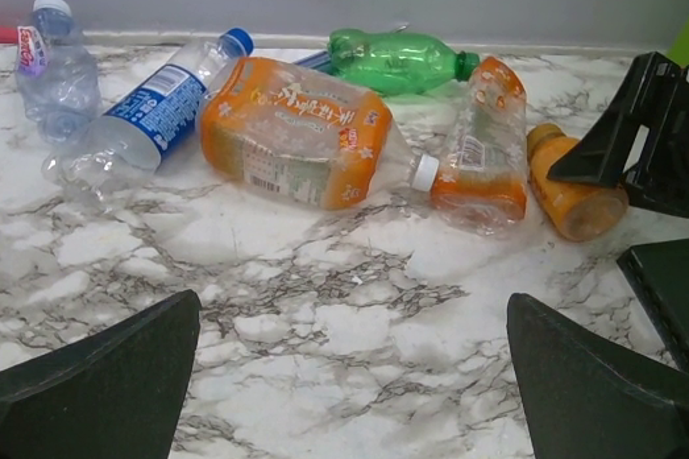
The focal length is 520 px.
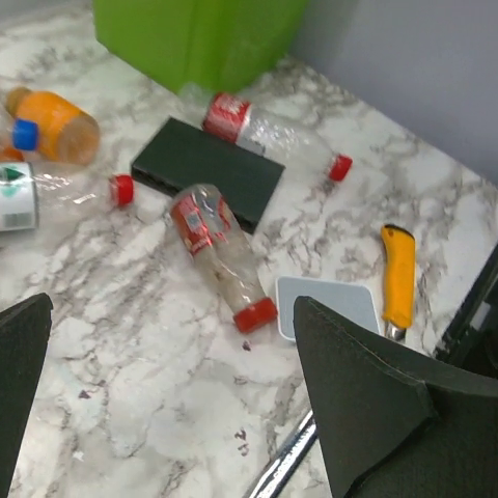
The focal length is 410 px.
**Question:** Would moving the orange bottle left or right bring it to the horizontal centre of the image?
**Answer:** Right.

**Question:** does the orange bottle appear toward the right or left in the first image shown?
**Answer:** Right.

